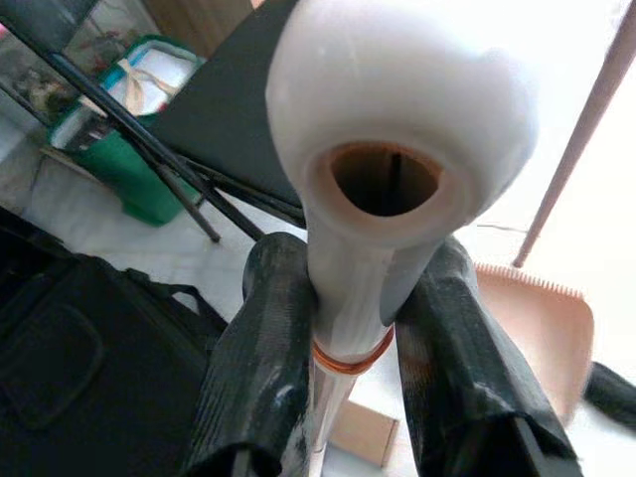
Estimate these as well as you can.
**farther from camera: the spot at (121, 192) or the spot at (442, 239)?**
the spot at (121, 192)

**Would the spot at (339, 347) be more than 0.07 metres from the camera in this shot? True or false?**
true

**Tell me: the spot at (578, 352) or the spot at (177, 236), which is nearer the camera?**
the spot at (578, 352)

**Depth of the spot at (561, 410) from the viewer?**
about 0.634 metres

